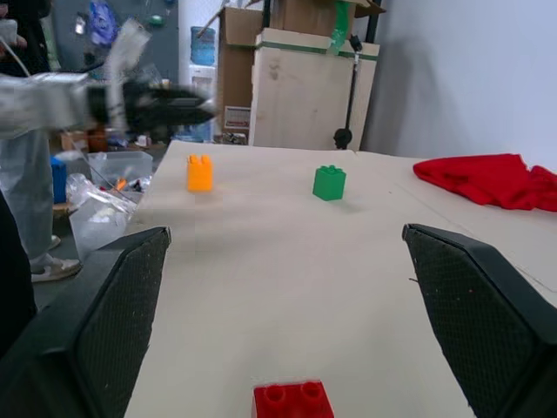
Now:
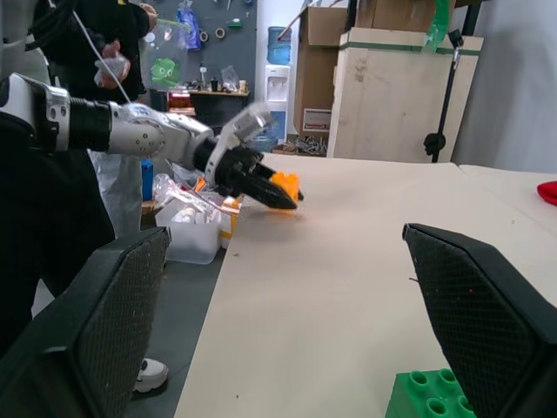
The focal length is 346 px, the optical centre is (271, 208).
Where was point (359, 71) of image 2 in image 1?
[273, 70]
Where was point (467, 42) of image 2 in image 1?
[366, 47]
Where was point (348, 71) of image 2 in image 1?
[263, 69]
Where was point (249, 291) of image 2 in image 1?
hidden
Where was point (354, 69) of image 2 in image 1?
[268, 67]
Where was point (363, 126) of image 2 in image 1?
[279, 122]
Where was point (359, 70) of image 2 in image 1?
[272, 69]
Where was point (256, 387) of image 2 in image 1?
hidden
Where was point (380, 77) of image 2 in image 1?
[293, 76]
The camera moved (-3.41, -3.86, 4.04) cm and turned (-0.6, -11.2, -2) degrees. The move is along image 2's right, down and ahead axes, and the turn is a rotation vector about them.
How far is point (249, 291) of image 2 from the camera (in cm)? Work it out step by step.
In image 1: hidden, so can't triangulate
Depth by eye ≈ 29.2 cm
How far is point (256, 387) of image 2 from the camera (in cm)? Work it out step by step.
In image 1: hidden, so can't triangulate
Depth by eye ≈ 20.8 cm
